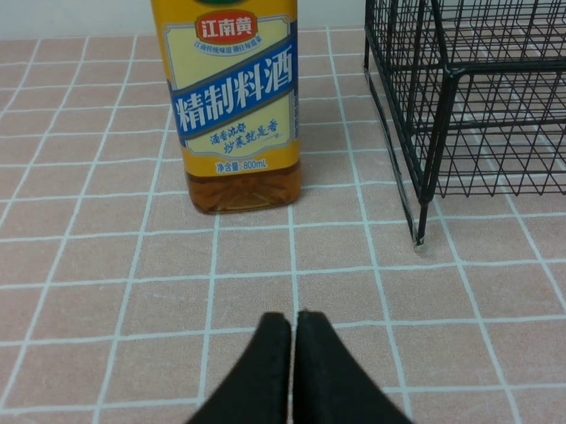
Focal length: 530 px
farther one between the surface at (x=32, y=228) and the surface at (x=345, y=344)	the surface at (x=32, y=228)
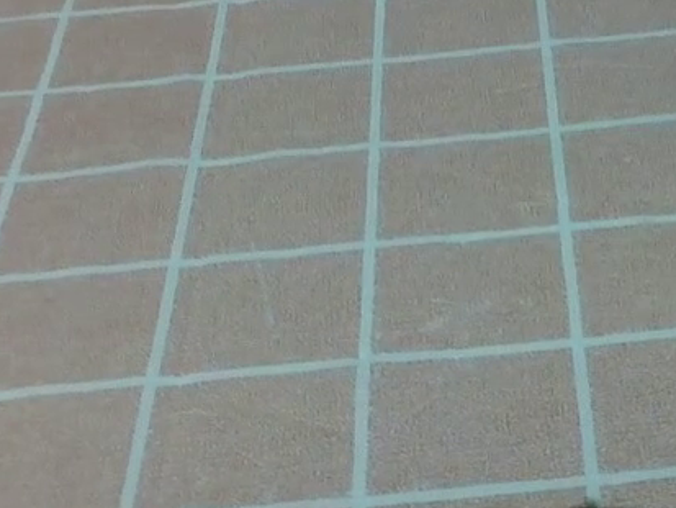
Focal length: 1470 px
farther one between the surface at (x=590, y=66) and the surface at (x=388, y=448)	the surface at (x=590, y=66)
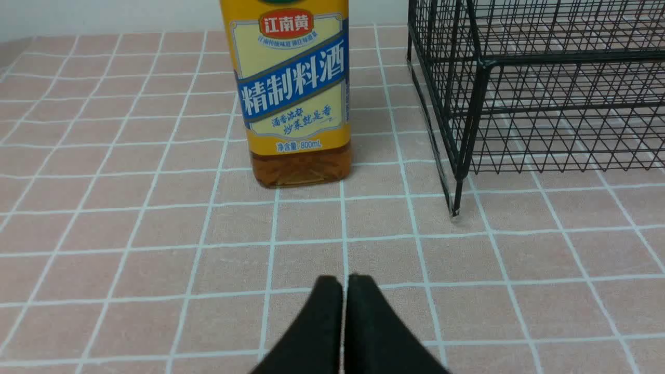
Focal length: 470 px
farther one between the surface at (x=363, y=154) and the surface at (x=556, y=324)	the surface at (x=363, y=154)
